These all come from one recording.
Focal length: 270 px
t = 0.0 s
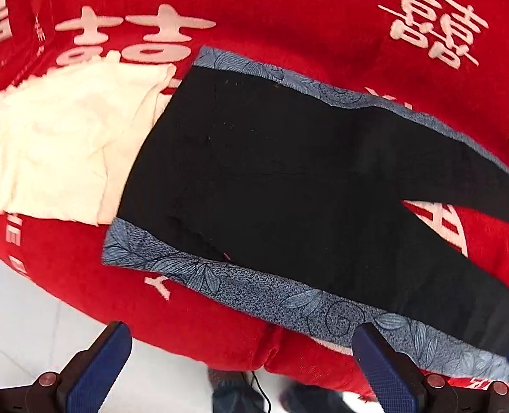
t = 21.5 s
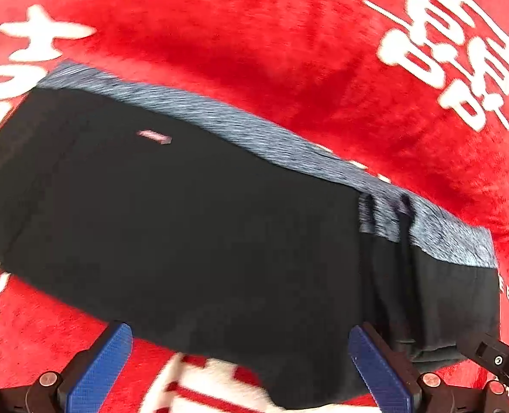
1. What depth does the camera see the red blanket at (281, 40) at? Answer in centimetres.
The camera is 20.9 centimeters from the red blanket at (281, 40).
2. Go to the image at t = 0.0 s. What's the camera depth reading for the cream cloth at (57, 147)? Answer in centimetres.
It's roughly 35.8 centimeters from the lens.
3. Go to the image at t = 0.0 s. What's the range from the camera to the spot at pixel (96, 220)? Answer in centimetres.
Estimated at 33.5 centimeters.
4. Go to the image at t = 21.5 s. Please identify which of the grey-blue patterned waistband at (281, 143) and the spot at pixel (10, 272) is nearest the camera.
The spot at pixel (10, 272), I think.
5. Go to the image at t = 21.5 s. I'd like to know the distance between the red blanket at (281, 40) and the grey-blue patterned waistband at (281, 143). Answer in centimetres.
I'd say 10.0 centimeters.
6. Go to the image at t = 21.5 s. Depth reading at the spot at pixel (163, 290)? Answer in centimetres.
About 15.6 centimeters.
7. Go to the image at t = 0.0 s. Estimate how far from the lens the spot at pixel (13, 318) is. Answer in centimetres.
That's 72.0 centimeters.
